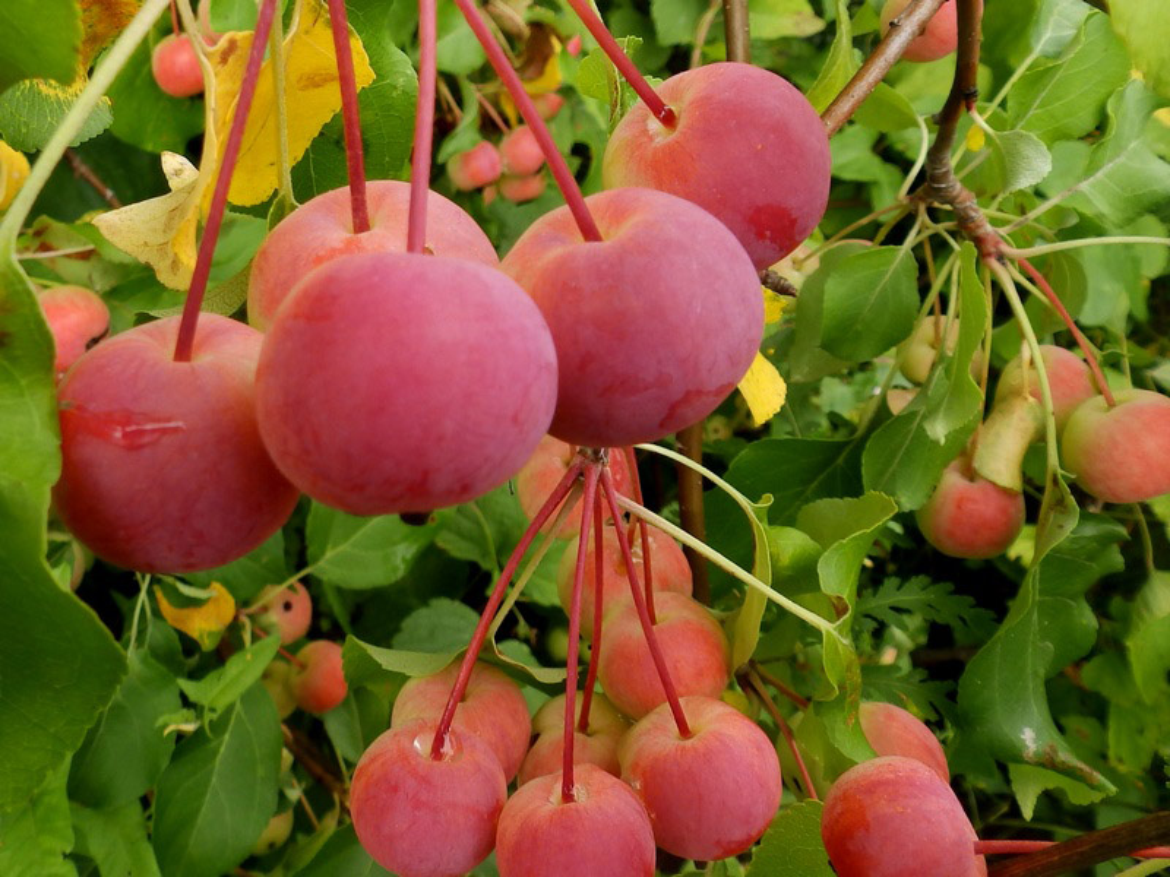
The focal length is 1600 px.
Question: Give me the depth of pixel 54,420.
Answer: about 0.183 meters

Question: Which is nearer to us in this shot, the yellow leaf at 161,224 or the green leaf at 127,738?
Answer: the yellow leaf

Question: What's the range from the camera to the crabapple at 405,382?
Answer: about 0.167 meters

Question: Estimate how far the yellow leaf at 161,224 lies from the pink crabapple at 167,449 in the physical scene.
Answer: about 0.053 meters

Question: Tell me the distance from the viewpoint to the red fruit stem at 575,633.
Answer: about 0.255 meters

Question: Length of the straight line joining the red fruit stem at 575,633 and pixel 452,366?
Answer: about 0.095 meters

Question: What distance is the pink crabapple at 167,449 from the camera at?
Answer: about 0.183 meters

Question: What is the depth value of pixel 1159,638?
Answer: about 0.361 meters

